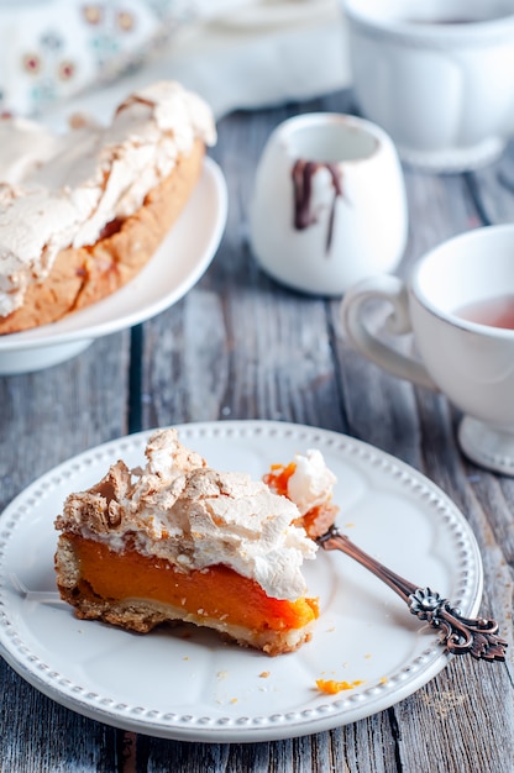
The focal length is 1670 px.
- foreground pick, the white cup at (328, 204) vs the cake crumb at (336, 685): The cake crumb
- nearest pick (the orange pumpkin filling at (185, 588), the spot at pixel (271, 41)): The orange pumpkin filling at (185, 588)
- measured depth of the meringue topping at (194, 518): 24.0 in
- the cake crumb at (336, 685) distance from the pastry base at (169, 610): 3.0 in
- camera depth of the pastry base at (169, 610): 24.9 in
- the white cup at (328, 204) to the meringue topping at (194, 518) dist: 11.7 in
- closer to viewer the spot at pixel (230, 513) vs the spot at pixel (9, 452): The spot at pixel (230, 513)
